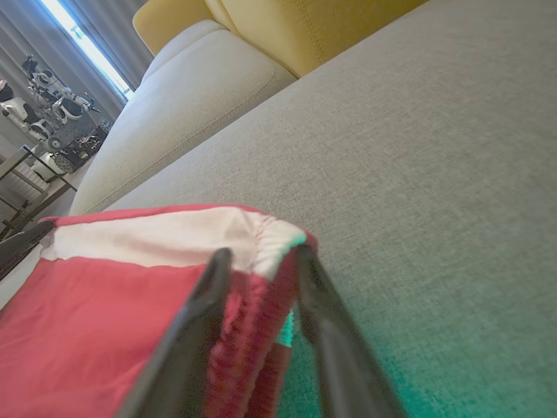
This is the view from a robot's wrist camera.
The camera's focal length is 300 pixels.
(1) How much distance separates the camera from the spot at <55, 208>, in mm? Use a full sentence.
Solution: Looking through the camera, the spot at <55, 208> is about 2213 mm away.
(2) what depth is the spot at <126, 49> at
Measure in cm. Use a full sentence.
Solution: Measured from the camera, the spot at <126, 49> is 319.0 cm away.
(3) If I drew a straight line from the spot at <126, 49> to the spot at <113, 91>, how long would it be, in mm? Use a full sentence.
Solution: The Euclidean distance from the spot at <126, 49> to the spot at <113, 91> measures 474 mm.
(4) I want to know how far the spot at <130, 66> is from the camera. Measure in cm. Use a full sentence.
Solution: The spot at <130, 66> appears at a camera distance of 327.6 cm.
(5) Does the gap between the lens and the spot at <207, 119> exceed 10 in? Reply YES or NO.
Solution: YES.
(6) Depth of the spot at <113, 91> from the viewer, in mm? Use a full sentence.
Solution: The spot at <113, 91> has a depth from the camera of 3355 mm.
